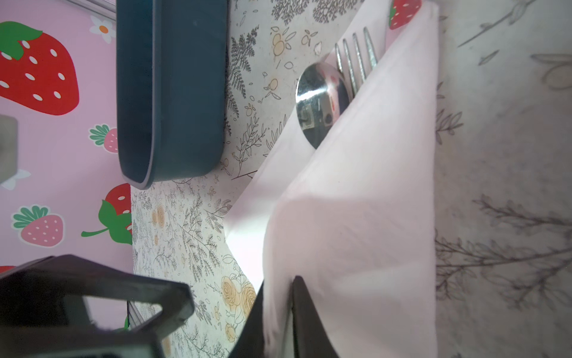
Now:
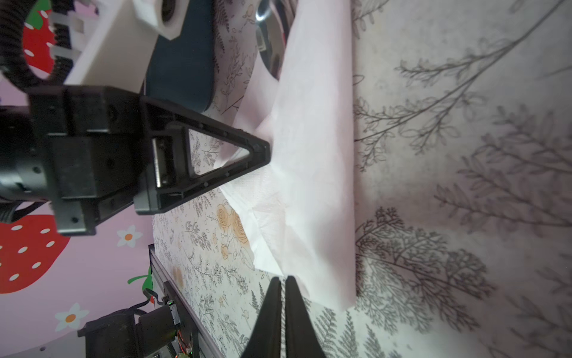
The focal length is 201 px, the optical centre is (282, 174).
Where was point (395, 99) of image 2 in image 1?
[475, 234]
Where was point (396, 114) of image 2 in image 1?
[476, 252]
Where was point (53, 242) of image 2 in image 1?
hidden
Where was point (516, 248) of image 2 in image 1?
out of view
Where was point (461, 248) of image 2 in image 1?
out of view
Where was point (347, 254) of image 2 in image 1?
out of view
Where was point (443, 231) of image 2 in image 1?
out of view
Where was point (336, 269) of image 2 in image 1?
out of view
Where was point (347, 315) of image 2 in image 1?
out of view
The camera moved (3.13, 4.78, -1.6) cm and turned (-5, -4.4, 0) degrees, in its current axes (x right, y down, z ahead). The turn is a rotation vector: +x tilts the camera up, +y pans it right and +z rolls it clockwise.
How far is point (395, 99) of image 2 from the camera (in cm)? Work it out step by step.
Same point in image 1: (475, 234)
Lens distortion: small
Corrected for the turn = (475, 234) rotated by (5, 4.4, 0) degrees = (502, 219)
Disparity in y = 219 - 99 = 120 px
Pixels from centre = 219 - 174 = 45 px
Depth = (focal length * move down - pixels from centre * move ahead) / disparity = (201 * 4.78 - 45 * (-1.6)) / 120 = (960.78 - (-72)) / 120 = 1032.78 / 120 = 8.6 cm
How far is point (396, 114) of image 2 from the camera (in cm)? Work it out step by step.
Same point in image 1: (476, 252)
Lens distortion: small
Corrected for the turn = (476, 252) rotated by (5, 4.4, 0) degrees = (501, 238)
Disparity in y = 238 - 114 = 124 px
Pixels from centre = 238 - 174 = 64 px
Depth = (focal length * move down - pixels from centre * move ahead) / disparity = (201 * 4.78 - 64 * (-1.6)) / 124 = (960.78 - (-102.4)) / 124 = 1063.18 / 124 = 8.6 cm
